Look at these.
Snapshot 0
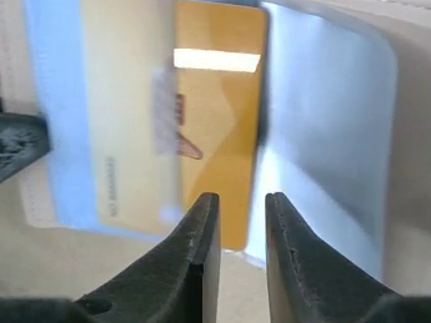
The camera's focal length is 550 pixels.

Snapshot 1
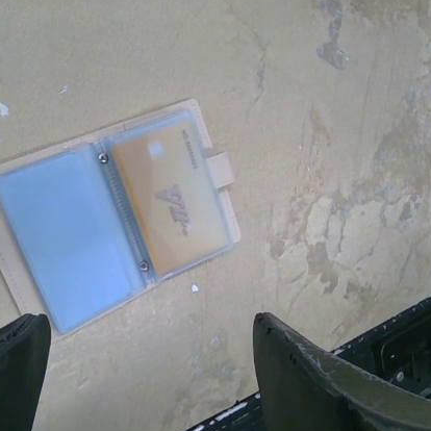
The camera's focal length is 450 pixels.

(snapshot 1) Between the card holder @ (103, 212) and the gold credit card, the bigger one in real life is the card holder.
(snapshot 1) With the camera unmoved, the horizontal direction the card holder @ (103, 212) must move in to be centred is right.
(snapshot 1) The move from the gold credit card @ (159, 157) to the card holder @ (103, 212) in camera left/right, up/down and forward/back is 3.2 centimeters to the left, 3.4 centimeters down and 1.1 centimeters back.
